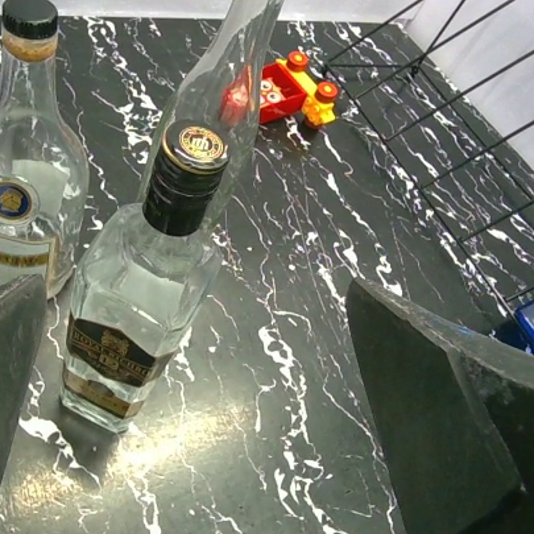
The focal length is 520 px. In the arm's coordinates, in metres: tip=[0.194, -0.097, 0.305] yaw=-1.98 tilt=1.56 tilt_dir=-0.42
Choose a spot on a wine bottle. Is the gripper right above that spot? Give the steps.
Wine bottle: at (216, 95)
Spot straight below the gripper: (83, 497)
Error right in the picture ≈ 0.042 m
Error up in the picture ≈ 0.230 m
Picture right, in the arm's axes = (cos(yaw), sin(yaw)) = (cos(-1.98), sin(-1.98)) = (-0.398, -0.917)
Picture up, in the arm's axes = (-sin(yaw), cos(yaw)) = (0.917, -0.398)
Move = error right × picture right + error up × picture up = 0.042 × (-0.398, -0.917) + 0.230 × (0.917, -0.398) = (0.194, -0.130) m
New position = tip + move = (0.194, -0.097) + (0.194, -0.130) = (0.388, -0.227) m
Distance to move = √(0.194² + (-0.130)²) = 0.234 m
Lined up (within 0.02 m)? 0.234 ≥ 0.02, so no
